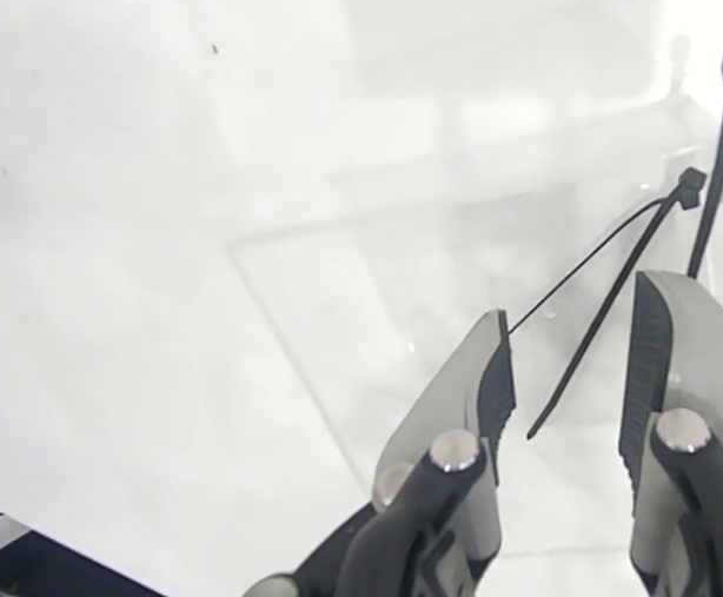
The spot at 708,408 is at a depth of 8 cm.
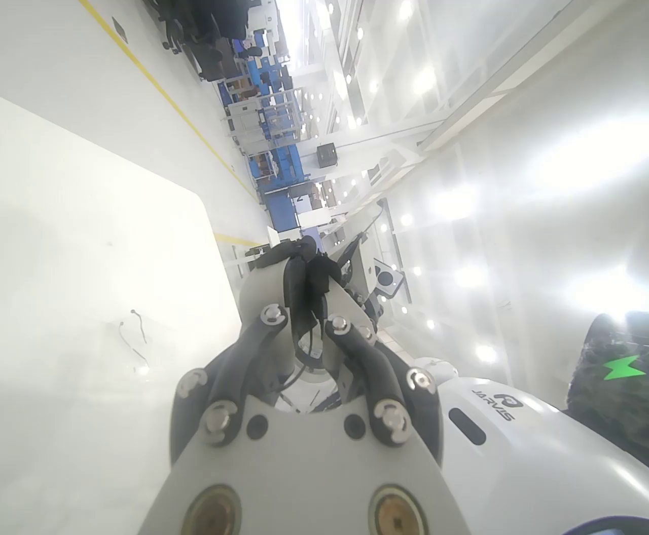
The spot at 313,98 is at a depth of 577 cm.
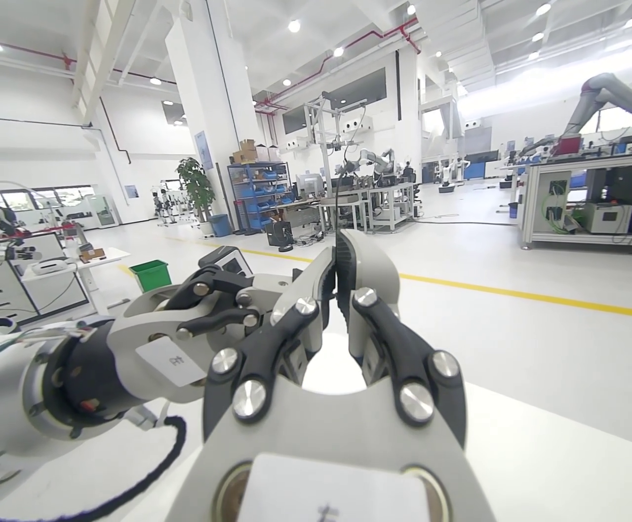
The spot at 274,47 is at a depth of 527 cm.
